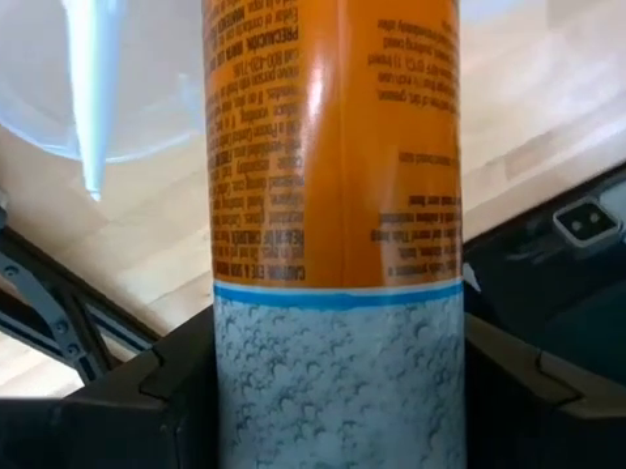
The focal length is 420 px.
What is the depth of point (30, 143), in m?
0.286
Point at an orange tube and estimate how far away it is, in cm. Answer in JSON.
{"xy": [332, 169], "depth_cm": 6.5}
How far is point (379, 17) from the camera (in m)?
0.064
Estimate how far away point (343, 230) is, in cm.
6.5
